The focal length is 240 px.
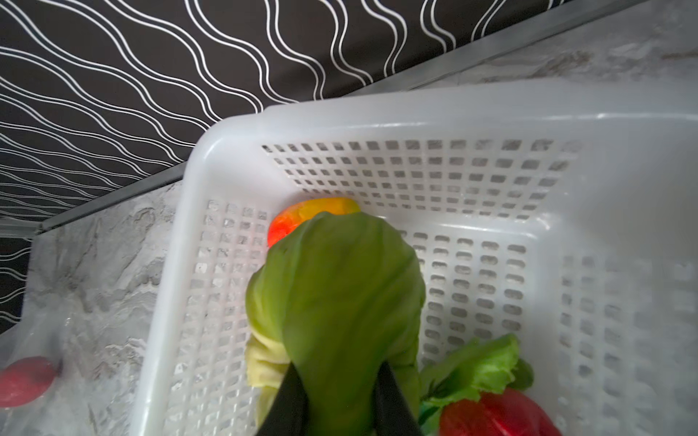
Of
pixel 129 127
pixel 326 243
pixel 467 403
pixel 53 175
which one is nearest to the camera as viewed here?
pixel 326 243

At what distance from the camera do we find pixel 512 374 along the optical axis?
0.143 m

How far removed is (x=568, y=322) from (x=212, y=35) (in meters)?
0.315

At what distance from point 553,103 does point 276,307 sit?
0.119 meters

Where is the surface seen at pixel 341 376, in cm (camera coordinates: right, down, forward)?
(0.1, 4.1, 6.5)

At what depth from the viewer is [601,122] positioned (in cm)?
8.5

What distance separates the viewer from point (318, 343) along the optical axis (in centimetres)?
6.8

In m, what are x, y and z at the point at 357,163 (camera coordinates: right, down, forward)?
(0.013, -0.028, 0.151)

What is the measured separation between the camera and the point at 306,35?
211 mm

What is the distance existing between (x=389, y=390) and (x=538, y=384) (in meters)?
0.156

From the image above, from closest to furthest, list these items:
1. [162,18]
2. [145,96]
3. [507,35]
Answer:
[162,18] → [507,35] → [145,96]

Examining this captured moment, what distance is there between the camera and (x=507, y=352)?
131mm

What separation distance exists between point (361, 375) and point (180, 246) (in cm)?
14.7

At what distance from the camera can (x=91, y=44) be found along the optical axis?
20.1cm

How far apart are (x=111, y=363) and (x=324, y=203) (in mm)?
403

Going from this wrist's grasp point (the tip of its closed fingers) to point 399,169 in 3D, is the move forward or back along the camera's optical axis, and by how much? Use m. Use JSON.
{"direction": "forward", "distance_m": 0.053}

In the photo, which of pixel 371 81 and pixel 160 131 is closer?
pixel 371 81

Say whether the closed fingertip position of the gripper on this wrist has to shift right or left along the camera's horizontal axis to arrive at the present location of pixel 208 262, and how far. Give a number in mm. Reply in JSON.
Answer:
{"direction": "left", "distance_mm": 89}

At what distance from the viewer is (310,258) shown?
0.259 feet

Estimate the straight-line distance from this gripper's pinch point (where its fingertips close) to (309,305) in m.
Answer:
0.034

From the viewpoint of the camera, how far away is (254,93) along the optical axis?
267 millimetres

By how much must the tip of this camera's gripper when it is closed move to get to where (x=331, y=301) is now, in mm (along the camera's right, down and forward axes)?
(-1, -26, -23)

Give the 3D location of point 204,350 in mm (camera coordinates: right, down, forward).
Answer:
(-94, 94, 175)

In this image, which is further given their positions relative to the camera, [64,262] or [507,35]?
[64,262]

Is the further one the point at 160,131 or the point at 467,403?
the point at 160,131

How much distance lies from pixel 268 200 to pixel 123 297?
12.62 inches

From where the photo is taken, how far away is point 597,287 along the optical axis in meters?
0.122
